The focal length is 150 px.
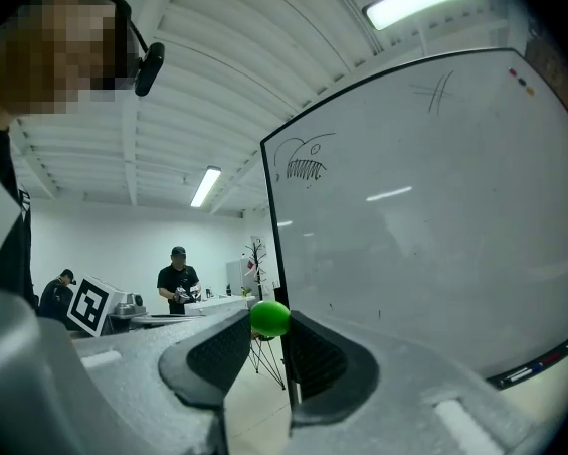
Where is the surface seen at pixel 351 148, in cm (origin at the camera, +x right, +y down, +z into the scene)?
(18.4, -21.4, 37.7)

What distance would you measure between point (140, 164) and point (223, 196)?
158.2 cm

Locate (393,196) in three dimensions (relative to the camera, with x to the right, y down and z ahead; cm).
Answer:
(25.0, -7.2, 31.0)

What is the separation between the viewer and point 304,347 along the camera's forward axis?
0.073m

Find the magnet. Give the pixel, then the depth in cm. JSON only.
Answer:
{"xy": [269, 318], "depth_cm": 9.4}

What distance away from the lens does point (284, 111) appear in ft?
5.170

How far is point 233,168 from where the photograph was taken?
2400 mm

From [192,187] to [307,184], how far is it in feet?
9.568

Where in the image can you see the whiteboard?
[420,219]

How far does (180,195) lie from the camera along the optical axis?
2735 mm

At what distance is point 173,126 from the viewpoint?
1.363 metres

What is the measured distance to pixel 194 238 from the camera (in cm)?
295.2

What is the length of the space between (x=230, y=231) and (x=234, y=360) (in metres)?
3.758

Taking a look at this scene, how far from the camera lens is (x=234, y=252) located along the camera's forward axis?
350.0 cm

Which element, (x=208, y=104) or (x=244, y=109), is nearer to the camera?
(x=208, y=104)

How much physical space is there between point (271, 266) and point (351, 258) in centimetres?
363.1

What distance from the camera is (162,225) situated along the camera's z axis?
255.4cm

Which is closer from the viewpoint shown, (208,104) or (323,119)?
(323,119)

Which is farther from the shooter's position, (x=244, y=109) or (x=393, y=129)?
(x=244, y=109)
